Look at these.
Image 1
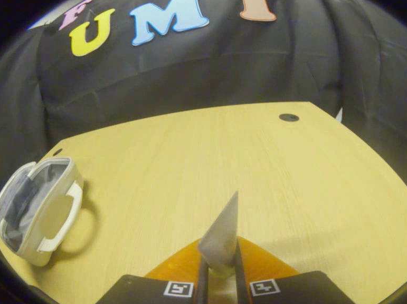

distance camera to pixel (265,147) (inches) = 13.4
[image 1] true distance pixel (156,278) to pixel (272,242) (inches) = 5.7
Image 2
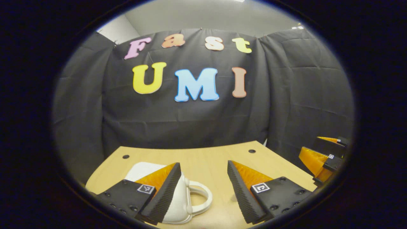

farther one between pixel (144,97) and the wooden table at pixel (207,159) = pixel (144,97)
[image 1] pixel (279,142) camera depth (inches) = 13.6
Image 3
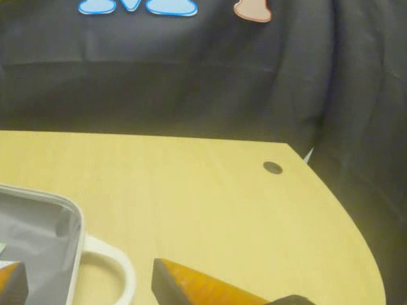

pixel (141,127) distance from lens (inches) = 34.1
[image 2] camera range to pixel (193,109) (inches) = 35.9
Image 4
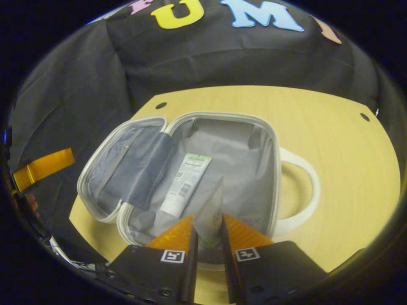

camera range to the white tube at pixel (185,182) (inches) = 9.9
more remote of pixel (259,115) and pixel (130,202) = pixel (259,115)
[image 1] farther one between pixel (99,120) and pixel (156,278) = pixel (99,120)
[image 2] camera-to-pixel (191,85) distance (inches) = 34.2
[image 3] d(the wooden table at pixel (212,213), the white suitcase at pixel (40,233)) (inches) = 12.5
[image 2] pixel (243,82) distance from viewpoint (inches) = 35.2
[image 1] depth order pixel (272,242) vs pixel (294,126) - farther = pixel (294,126)
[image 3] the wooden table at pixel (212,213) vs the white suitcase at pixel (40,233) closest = white suitcase
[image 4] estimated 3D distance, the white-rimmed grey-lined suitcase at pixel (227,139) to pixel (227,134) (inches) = 0.5
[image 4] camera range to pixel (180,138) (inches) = 12.4
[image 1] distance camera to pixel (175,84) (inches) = 27.7
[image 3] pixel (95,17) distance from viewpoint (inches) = 26.0
